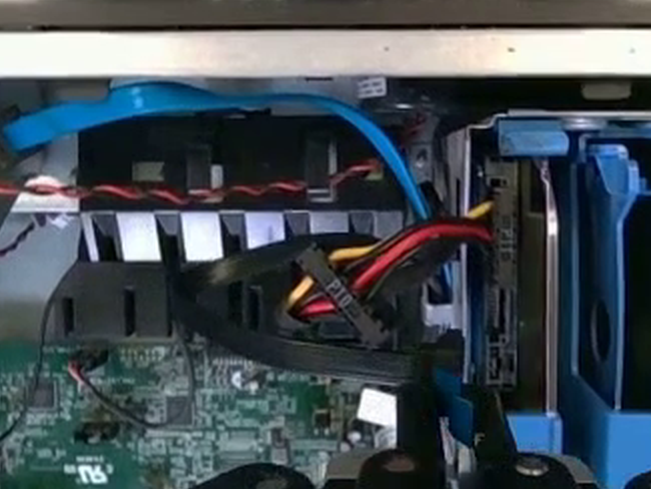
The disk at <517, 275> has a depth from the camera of 201 mm.
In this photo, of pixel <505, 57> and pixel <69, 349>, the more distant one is pixel <69, 349>.
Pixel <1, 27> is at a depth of 185 mm.
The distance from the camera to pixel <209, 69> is 182 mm.
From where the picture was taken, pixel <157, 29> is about 184 mm away.
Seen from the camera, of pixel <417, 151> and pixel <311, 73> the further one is pixel <417, 151>.
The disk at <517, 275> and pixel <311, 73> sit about 74 mm from each other.
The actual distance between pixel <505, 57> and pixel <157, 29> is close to 81 mm.
